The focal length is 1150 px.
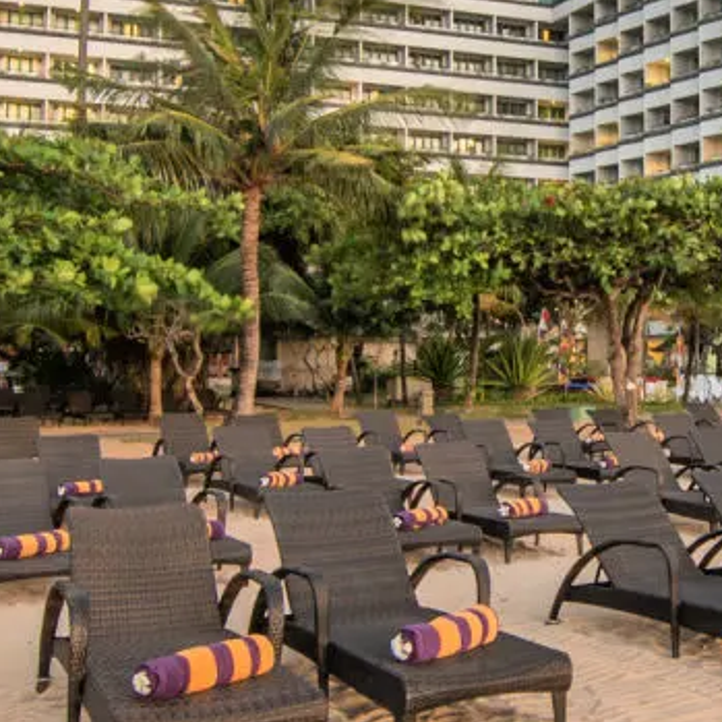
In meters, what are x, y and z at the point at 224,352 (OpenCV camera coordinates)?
(-3.21, -0.23, 27.84)

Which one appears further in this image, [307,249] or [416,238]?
[307,249]

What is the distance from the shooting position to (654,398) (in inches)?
1165

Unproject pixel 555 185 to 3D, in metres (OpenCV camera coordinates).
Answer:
(3.44, -3.11, 19.89)

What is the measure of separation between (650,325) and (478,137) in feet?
62.9

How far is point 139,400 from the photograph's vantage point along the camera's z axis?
2720 centimetres

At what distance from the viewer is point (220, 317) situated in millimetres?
19876

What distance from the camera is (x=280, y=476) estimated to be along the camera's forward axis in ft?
36.8

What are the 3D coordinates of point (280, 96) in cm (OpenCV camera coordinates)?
(-142, -473, 2040)

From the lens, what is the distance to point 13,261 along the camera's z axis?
1316 cm

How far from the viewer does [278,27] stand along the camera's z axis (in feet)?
66.8

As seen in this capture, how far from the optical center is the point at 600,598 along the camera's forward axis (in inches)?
254

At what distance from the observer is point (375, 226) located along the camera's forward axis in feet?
71.7

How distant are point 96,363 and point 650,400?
45.2ft

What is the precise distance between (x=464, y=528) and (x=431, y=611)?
255cm

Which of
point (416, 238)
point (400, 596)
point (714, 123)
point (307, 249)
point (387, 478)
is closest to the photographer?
point (400, 596)

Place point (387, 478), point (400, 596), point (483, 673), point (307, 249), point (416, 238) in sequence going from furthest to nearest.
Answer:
point (307, 249) > point (416, 238) > point (387, 478) > point (400, 596) > point (483, 673)

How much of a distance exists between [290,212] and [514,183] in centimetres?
721

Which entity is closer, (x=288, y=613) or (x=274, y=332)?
(x=288, y=613)

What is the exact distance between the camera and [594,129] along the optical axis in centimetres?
6512

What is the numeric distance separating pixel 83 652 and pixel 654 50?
61.1m

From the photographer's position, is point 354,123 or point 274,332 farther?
point 274,332

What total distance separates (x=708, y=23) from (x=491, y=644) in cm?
5769
